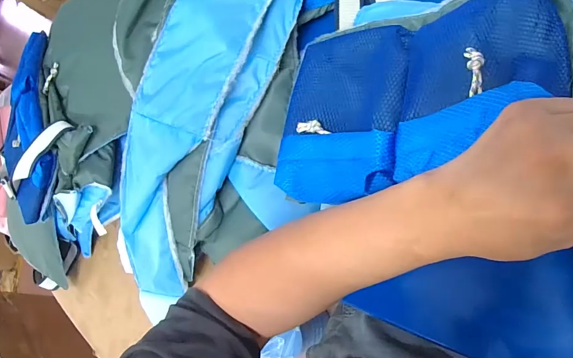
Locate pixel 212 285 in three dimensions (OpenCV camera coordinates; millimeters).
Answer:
(-66, 88, 310)

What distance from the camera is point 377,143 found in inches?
12.66

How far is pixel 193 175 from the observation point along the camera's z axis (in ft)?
1.45

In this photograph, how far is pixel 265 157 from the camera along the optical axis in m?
0.44

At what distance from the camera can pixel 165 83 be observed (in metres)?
0.44

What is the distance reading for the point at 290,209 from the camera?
0.42m

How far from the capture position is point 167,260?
0.47 metres

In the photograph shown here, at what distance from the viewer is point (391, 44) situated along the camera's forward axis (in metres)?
0.35

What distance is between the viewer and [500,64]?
0.838 ft

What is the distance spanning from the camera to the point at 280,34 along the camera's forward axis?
44.1 centimetres
